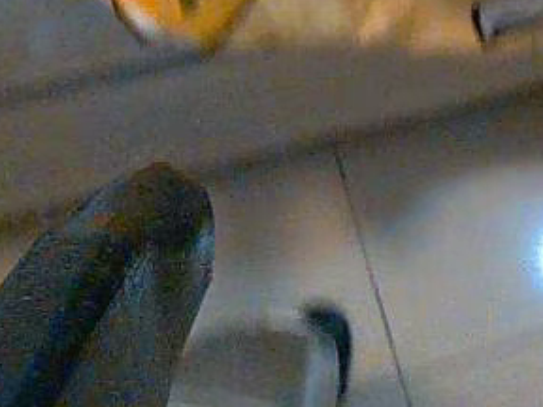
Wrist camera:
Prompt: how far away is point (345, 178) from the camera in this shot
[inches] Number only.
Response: 30.6

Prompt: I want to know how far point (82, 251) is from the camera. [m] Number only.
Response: 0.078

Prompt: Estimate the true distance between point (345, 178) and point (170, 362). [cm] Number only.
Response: 68.9

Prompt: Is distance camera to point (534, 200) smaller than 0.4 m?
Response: no

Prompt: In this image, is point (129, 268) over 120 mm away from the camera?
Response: no

